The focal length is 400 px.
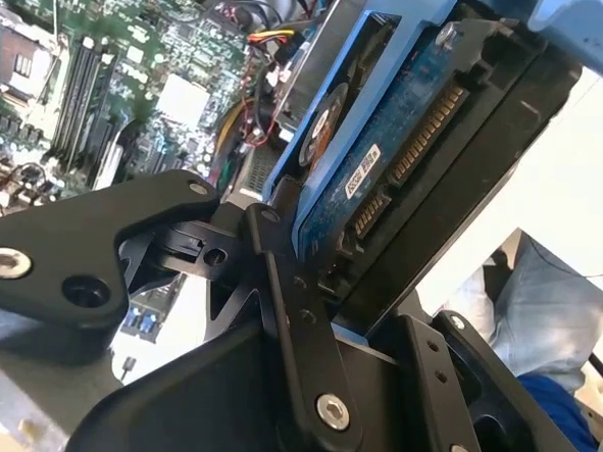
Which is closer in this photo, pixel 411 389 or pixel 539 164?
pixel 411 389

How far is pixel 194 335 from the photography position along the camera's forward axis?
41.7 cm

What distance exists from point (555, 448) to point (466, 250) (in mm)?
516

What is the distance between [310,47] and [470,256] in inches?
15.78

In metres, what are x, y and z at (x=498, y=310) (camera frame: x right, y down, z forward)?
(0.485, 0.208, 0.970)

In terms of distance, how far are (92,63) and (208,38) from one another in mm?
125

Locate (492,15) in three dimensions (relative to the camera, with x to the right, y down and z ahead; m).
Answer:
(0.042, -0.046, 0.088)

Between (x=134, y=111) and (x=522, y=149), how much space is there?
0.446 metres

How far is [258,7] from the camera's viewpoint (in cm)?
40.0

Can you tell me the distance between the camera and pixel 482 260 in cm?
57.7

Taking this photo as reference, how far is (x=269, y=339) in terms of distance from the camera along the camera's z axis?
7.6 cm

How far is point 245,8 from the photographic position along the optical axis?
399 millimetres

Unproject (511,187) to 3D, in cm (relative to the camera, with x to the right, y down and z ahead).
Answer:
(27.3, -5.0, 51.5)

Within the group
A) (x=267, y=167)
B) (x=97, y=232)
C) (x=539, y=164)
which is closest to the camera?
(x=97, y=232)

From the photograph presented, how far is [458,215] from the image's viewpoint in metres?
0.089

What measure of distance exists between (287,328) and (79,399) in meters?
0.034

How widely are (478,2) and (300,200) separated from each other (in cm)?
7.1

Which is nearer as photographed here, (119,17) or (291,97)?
(291,97)

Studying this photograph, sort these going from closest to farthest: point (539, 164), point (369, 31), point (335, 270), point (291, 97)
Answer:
point (335, 270) → point (369, 31) → point (291, 97) → point (539, 164)

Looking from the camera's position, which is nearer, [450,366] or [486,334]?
[450,366]

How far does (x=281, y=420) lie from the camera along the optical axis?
63 millimetres

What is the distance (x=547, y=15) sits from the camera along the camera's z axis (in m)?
0.069

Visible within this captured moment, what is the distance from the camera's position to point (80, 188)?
49.4 centimetres
